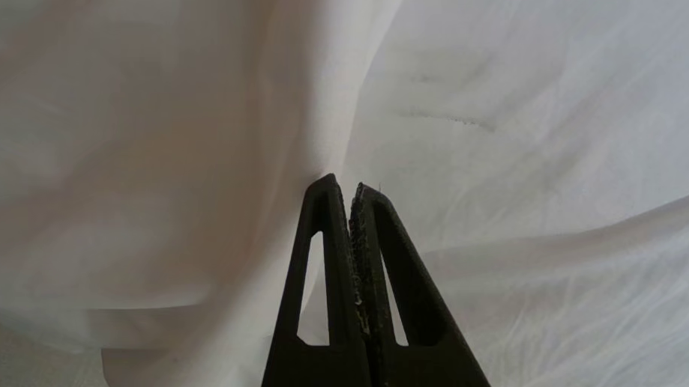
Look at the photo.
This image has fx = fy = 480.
[request] Who's closer to the camera, pixel (571, 141) or pixel (571, 370)?
[reply] It looks like pixel (571, 141) is nearer.
[request] What distance separates pixel (571, 370) from the duvet at (545, 97)?
[reply] I get 11.5 cm.
[request] Give me the range from the camera to the duvet at (545, 97).
[reply] Around 13.9 cm.
[request] Compute the depth of pixel (411, 86) in camera coordinates.
[reply] Approximately 14.8 cm.
[request] Has pixel (392, 37) got more than 30 cm of space between it and the camera?
[reply] no
[request] What distance is pixel (491, 68) from the camera at?
[reply] Approximately 14.3 cm.
[request] Is pixel (585, 65) nearer than 7 cm to the camera or not?
[reply] no
